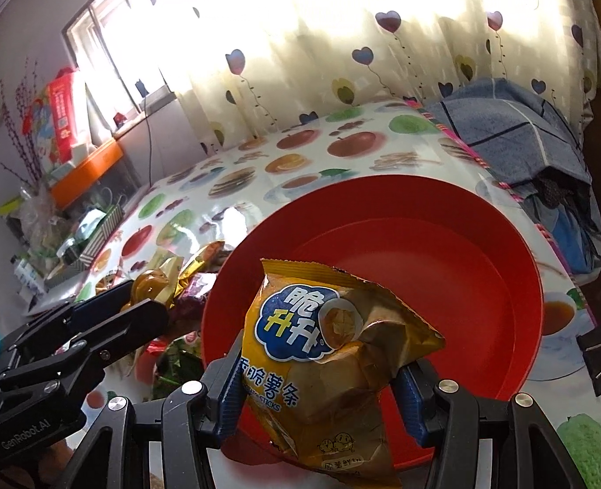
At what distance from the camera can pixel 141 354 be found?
0.621 feet

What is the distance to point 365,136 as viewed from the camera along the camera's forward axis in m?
0.42

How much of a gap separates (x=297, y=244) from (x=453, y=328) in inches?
6.14

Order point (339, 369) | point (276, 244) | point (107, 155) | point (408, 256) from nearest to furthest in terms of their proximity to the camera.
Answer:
point (339, 369)
point (408, 256)
point (276, 244)
point (107, 155)

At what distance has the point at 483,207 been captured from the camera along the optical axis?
159mm

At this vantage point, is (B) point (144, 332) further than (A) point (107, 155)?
No

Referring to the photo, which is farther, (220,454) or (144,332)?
(220,454)

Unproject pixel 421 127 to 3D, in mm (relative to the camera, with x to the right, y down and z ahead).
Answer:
(195, -197, 382)

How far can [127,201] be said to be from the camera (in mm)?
753

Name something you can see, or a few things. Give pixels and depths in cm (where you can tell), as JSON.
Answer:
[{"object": "eggs", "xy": [148, 285]}, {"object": "red bowl", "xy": [471, 272], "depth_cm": 17.8}, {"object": "blue cloth", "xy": [516, 127], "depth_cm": 36.5}]

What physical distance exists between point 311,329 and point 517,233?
14.0 cm

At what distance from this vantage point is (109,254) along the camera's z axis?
485 mm

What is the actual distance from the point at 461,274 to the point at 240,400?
0.18 m

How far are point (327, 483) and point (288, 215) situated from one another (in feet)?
0.69

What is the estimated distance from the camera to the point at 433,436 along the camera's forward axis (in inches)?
2.24

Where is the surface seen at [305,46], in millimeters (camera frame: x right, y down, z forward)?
(4, -490, 535)

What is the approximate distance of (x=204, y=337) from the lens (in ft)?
0.53

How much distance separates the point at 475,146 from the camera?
0.44 m
